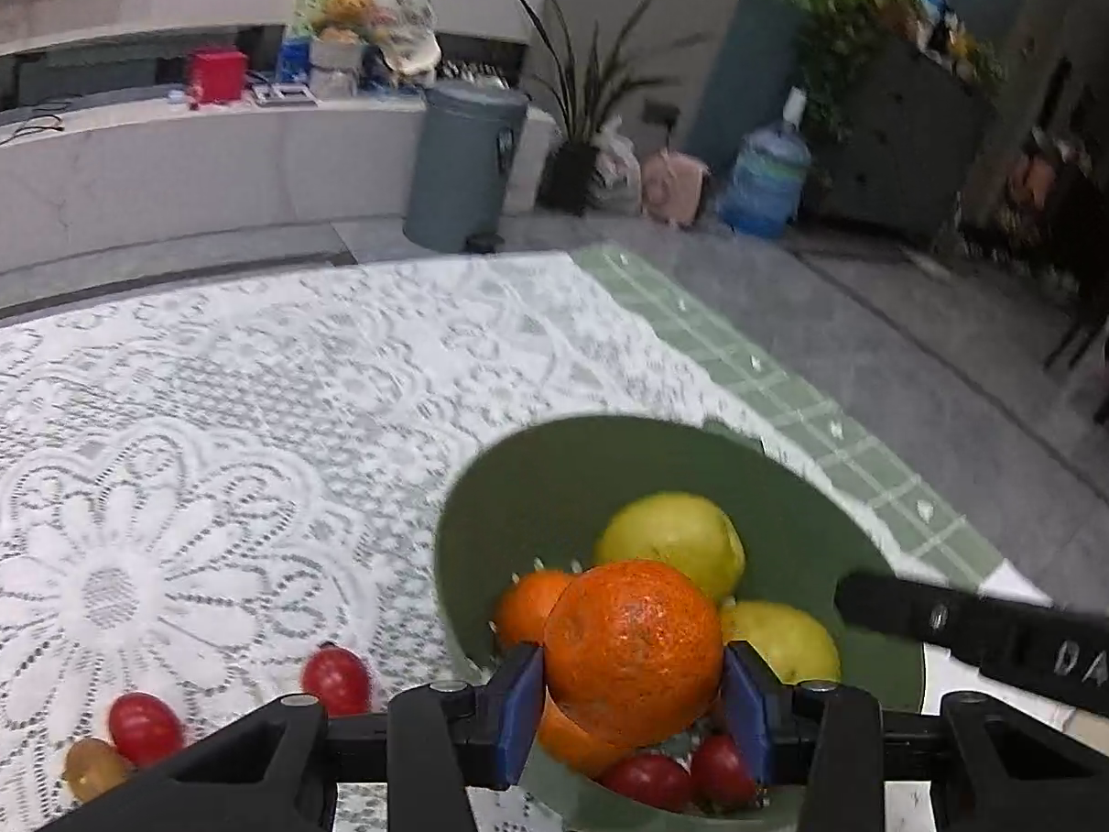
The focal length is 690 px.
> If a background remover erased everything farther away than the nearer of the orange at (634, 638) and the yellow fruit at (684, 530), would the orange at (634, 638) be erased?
no
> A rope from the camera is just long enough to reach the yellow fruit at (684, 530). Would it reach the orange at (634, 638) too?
yes
